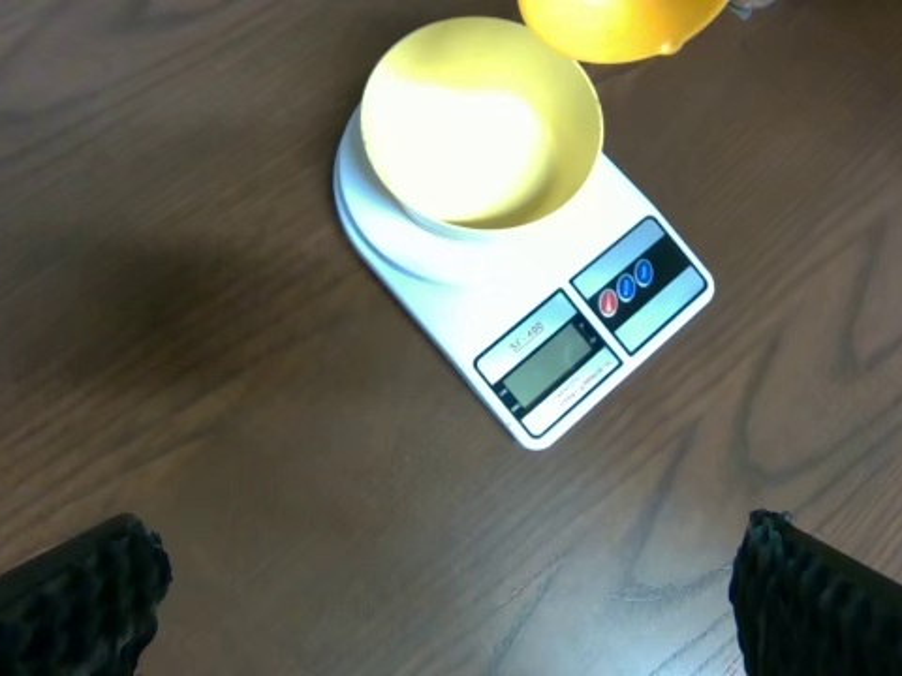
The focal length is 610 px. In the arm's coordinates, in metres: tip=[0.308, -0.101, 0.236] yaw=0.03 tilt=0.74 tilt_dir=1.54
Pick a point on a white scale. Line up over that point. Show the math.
White scale: pixel (549, 307)
Where the gripper would land: (428, 526)
Error right in the picture ≈ 0.066 m
Error up in the picture ≈ 0.119 m
Picture right, in the arm's axes = (cos(yaw), sin(yaw)) = (cos(0.03), sin(0.03)) = (1.000, 0.030)
Picture up, in the arm's axes = (-sin(yaw), cos(yaw)) = (-0.030, 1.000)
Move = error right * picture right + error up * picture up = 0.066 * (1.000, 0.030) + 0.119 * (-0.030, 1.000) = (0.062, 0.121) m
Goal = tip + move = (0.308, -0.101) + (0.062, 0.121) = (0.370, 0.020) m
Length of the move = sqrt(0.062^2 + 0.121^2) = 0.136 m
Lined up already (within 0.02 m)? 0.136 >= 0.02, so no
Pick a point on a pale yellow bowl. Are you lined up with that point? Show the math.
Pale yellow bowl: pixel (482, 109)
Where the gripper would land: (428, 526)
Error right in the picture ≈ 0.025 m
Error up in the picture ≈ 0.225 m
Picture right, in the arm's axes = (cos(yaw), sin(yaw)) = (cos(0.03), sin(0.03)) = (1.000, 0.030)
Picture up, in the arm's axes = (-sin(yaw), cos(yaw)) = (-0.030, 1.000)
Move = error right * picture right + error up * picture up = 0.025 * (1.000, 0.030) + 0.225 * (-0.030, 1.000) = (0.018, 0.226) m
Goal = tip + move = (0.308, -0.101) + (0.018, 0.226) = (0.326, 0.125) m
Length of the move = sqrt(0.018^2 + 0.226^2) = 0.227 m
Lined up (within 0.02 m)? 0.227 >= 0.02, so no
